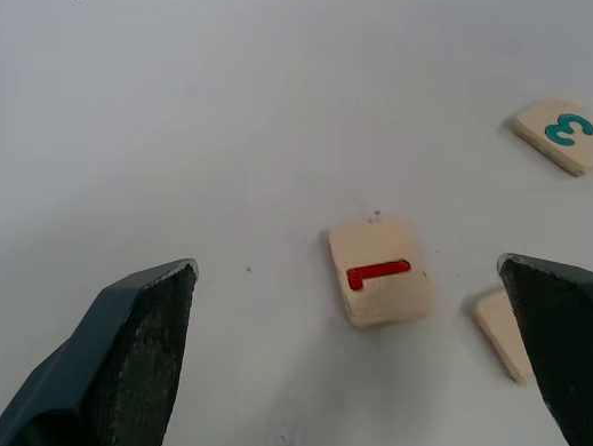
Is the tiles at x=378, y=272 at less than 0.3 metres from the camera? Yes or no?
yes
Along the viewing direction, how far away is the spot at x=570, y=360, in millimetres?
75 millimetres
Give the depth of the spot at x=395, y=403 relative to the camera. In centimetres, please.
12.3 centimetres
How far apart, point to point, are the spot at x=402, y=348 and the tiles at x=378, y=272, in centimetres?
2.5 centimetres
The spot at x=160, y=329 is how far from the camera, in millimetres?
80 millimetres
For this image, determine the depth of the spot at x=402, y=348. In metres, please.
0.132 metres
